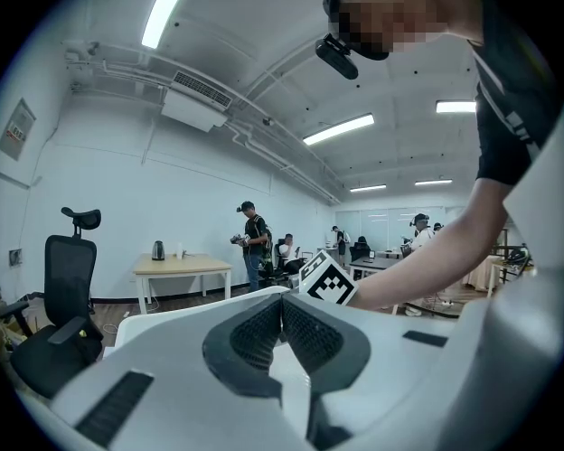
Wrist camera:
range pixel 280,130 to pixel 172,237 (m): 3.05
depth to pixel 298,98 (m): 2.00
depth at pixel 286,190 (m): 3.87
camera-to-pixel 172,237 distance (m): 1.78
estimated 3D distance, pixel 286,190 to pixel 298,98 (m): 2.31
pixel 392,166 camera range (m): 3.65
